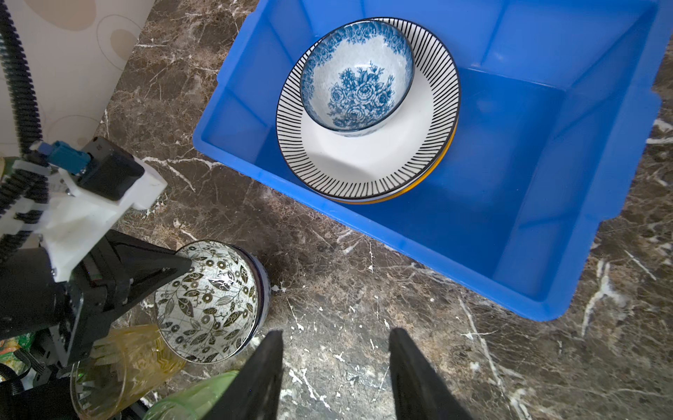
**Which side of centre, right or left, is the only one the part of the plastic bin at column 233, row 120 is present in?
A: right B: left**
B

**Would turning the camera left swing it away from or toward the plastic bin at column 233, row 120?
A: toward B: away from**
A

